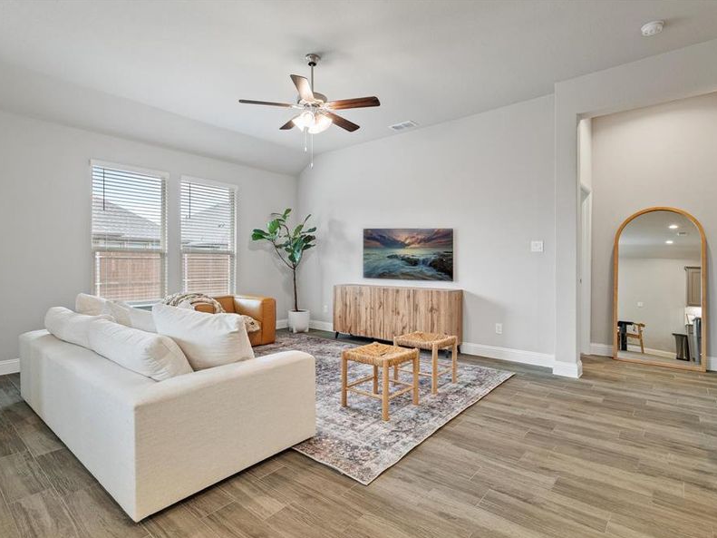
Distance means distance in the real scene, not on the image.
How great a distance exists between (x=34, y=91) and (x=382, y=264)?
14.7 ft

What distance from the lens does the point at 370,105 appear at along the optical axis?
328 centimetres

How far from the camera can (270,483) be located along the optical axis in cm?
215

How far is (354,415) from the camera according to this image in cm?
306

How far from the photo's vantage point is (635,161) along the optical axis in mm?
4881

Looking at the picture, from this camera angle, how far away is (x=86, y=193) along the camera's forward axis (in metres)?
4.65

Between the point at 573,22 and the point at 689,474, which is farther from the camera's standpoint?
the point at 573,22

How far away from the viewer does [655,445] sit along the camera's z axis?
2.64m

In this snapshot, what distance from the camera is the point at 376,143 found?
6.07 m

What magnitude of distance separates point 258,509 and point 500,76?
421 cm

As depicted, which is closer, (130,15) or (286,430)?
(286,430)

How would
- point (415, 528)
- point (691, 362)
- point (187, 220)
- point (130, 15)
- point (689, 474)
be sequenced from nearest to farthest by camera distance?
point (415, 528) < point (689, 474) < point (130, 15) < point (691, 362) < point (187, 220)

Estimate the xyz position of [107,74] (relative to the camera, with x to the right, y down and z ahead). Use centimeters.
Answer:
(-247, -191, 384)

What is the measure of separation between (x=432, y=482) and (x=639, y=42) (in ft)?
12.6

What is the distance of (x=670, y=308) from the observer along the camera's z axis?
4.63 meters

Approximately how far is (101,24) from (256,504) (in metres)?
3.56

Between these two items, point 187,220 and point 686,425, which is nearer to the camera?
point 686,425

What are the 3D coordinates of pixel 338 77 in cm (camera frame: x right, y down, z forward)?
(-20, -193, 397)

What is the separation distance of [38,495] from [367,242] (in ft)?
15.6

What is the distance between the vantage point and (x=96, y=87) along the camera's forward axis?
13.5 feet

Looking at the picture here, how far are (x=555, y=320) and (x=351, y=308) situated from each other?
2700 millimetres

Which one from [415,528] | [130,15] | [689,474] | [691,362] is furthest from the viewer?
[691,362]

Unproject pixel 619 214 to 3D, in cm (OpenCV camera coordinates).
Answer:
(328, -68, 500)
